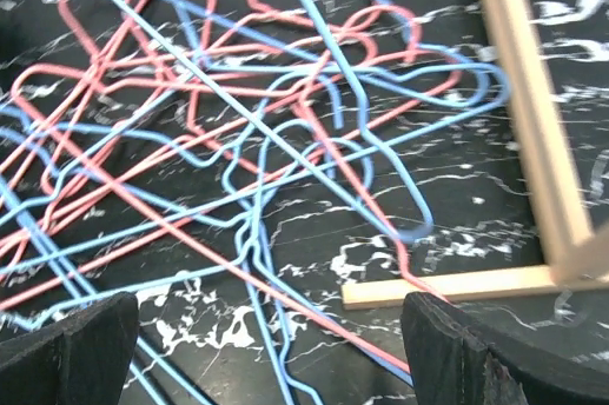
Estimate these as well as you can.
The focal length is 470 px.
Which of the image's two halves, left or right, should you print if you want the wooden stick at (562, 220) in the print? Right
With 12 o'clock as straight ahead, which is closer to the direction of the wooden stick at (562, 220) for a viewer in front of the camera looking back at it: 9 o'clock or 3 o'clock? 9 o'clock
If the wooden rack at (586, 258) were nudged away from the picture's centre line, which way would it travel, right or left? Right
